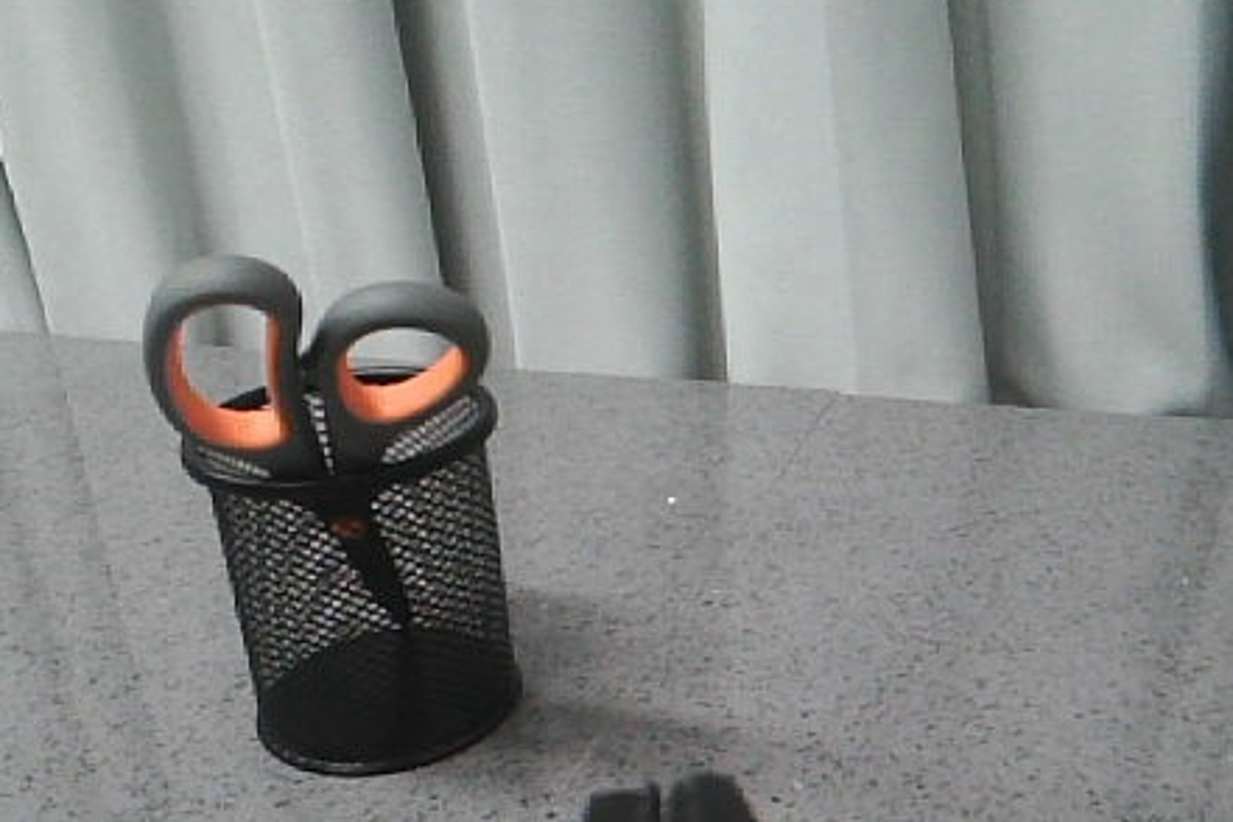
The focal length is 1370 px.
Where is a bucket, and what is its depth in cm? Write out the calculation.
Pixel: (367, 602)
Edges: (237, 617), (501, 568)
Apparent size = √((501 − 237)² + (617 − 568)²) = 269 px
True size ≈ 7.6 cm
Depth = focal length × true size / apparent size = 1370 × 7.6 / 269 = 38.7 cm
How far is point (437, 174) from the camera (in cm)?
73.3
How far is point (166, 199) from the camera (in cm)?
78.4
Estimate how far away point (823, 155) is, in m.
0.63
